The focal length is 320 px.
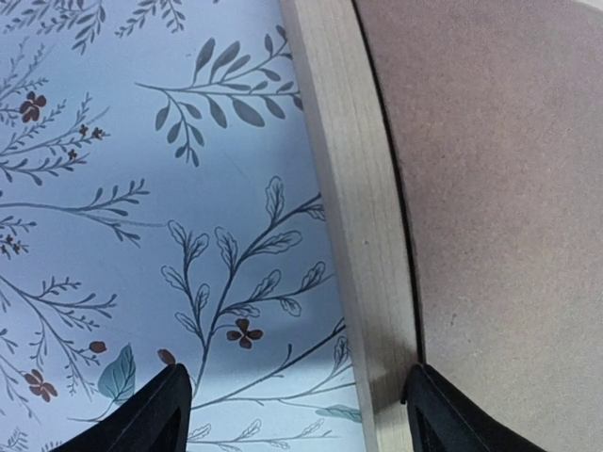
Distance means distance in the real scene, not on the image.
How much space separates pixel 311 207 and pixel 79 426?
15.1 centimetres

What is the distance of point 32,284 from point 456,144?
0.181 m

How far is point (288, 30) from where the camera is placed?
0.103 m

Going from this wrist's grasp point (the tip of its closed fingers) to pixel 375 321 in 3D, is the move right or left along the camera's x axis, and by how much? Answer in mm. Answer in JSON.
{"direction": "right", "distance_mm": 25}

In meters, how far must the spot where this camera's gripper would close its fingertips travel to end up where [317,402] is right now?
0.034

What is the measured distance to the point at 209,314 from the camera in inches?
4.35

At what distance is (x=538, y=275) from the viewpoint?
0.377 feet

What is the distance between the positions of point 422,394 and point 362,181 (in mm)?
68

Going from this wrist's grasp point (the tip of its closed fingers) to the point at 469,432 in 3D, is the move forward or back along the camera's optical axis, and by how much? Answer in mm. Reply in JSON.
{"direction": "back", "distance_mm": 40}

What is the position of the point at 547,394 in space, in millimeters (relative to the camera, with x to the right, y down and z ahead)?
(136, 94, 121)

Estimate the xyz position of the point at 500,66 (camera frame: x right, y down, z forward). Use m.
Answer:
(0.087, -0.067, 0.109)

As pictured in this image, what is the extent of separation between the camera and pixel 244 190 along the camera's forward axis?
10.8 centimetres

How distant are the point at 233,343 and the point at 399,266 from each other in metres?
0.066

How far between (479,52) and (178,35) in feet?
0.397

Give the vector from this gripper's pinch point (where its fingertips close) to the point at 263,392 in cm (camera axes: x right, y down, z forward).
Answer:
(-1.4, 1.6, 2.2)

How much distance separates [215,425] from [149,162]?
4.30 inches

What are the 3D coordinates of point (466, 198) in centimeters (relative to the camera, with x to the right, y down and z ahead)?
(6.4, -0.9, 11.1)

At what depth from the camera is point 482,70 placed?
108 millimetres

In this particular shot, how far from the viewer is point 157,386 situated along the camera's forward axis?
7.5 cm

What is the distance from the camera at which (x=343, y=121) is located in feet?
0.315

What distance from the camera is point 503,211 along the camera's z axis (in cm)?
11.2

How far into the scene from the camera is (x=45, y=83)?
0.095 meters
